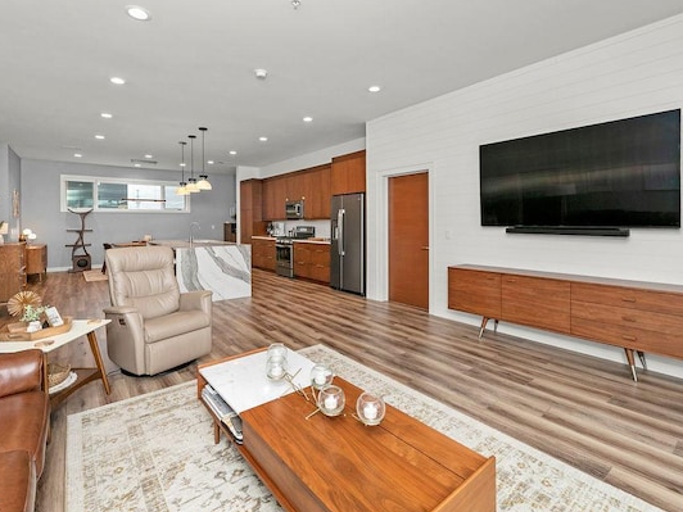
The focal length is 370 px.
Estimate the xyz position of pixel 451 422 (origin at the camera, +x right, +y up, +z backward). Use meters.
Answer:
(0.70, -1.06, -2.34)

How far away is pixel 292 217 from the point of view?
28.5 feet

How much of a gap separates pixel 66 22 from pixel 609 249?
5.05 m

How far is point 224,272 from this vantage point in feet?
19.6

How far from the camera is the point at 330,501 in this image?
1191 mm

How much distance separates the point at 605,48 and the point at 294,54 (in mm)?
2843

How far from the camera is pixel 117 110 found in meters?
5.14

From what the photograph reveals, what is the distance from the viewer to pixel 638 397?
2.72 metres

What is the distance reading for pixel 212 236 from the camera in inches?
460

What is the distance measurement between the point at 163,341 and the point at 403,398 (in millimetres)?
1960

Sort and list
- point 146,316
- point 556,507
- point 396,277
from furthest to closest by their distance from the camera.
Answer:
point 396,277 > point 146,316 > point 556,507

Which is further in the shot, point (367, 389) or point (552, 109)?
point (552, 109)

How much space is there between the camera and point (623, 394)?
2760 mm

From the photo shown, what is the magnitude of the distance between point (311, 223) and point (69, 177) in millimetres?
6445

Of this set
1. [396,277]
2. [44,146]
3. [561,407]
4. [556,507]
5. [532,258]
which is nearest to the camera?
[556,507]

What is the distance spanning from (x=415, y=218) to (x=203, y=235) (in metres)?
8.10

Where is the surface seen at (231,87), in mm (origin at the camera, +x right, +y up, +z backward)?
(-1313, 2006, -4342)

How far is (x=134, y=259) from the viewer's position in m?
3.43

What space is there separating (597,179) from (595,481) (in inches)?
105

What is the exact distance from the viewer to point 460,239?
184 inches

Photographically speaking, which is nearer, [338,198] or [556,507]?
[556,507]

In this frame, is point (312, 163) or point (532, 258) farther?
point (312, 163)

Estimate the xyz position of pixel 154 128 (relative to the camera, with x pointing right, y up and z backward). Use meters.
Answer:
(-3.17, 2.15, -6.14)
